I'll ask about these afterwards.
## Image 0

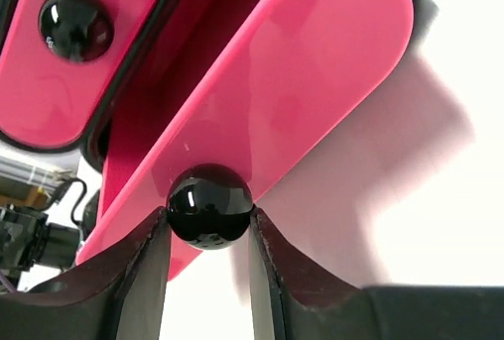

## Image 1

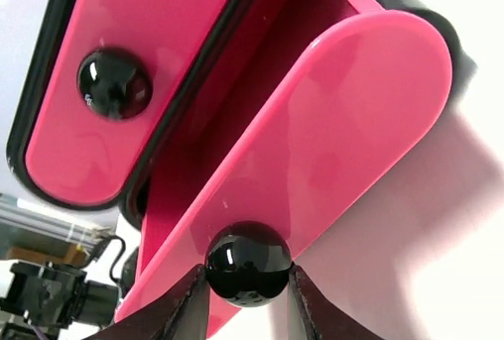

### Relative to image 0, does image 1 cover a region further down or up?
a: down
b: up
b

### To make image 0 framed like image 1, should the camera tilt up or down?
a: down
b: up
b

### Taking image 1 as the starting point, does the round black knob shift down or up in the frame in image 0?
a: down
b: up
b

